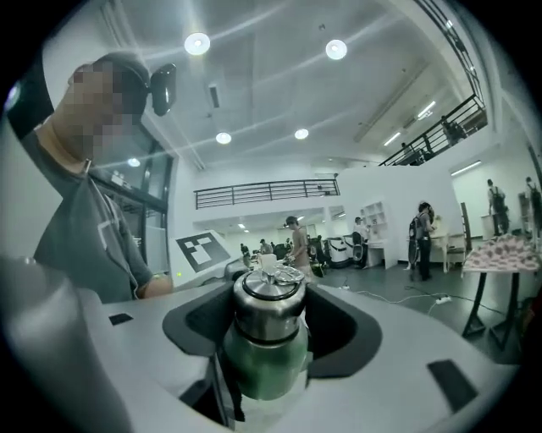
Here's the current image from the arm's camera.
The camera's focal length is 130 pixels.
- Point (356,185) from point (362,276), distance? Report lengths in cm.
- It comes to 319.7 cm.
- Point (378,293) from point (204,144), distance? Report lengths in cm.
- It comes to 690.5 cm.
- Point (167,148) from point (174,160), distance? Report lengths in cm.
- It comes to 56.2 cm.
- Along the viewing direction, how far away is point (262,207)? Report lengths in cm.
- Roughly 512.1 cm.
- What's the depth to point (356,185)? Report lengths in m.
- Somewhere near 4.182 m.
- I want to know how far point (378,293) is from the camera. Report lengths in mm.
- Point (378,293) sits about 1825 mm away.
